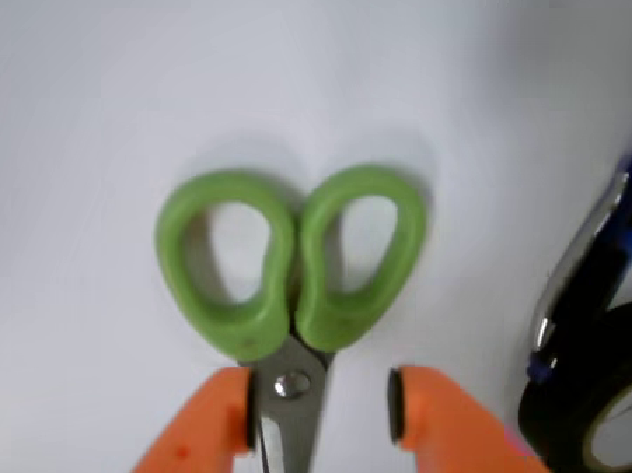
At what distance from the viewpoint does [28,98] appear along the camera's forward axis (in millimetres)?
76

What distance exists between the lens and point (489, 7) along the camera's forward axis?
9.1 cm

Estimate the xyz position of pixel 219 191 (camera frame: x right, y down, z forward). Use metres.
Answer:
(-0.017, -0.008, 0.085)

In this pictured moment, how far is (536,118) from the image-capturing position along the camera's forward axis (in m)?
0.10

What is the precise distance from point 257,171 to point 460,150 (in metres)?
0.04

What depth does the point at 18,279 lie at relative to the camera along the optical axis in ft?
0.29

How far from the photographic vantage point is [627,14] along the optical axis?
0.10m

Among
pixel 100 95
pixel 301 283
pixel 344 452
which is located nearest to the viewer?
pixel 100 95

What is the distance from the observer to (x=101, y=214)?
8.7cm

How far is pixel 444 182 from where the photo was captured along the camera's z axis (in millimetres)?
104

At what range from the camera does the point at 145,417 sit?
0.363 ft

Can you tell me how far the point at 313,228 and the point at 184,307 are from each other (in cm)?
3.0

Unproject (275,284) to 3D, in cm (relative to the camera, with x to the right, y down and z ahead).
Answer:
(-0.8, 1.0, 9.6)

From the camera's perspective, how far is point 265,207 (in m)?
0.09

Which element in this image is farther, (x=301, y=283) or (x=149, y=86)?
(x=301, y=283)

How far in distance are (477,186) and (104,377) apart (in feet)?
0.30

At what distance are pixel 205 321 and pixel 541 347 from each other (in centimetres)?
9.2

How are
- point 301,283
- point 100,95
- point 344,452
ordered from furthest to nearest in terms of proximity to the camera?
point 344,452 → point 301,283 → point 100,95

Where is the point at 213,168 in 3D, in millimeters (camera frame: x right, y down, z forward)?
(-19, -13, 89)

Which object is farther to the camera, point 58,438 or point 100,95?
point 58,438

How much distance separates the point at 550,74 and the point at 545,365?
77 mm

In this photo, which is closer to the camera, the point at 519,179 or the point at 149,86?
the point at 149,86

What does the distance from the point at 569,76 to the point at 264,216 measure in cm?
6.8
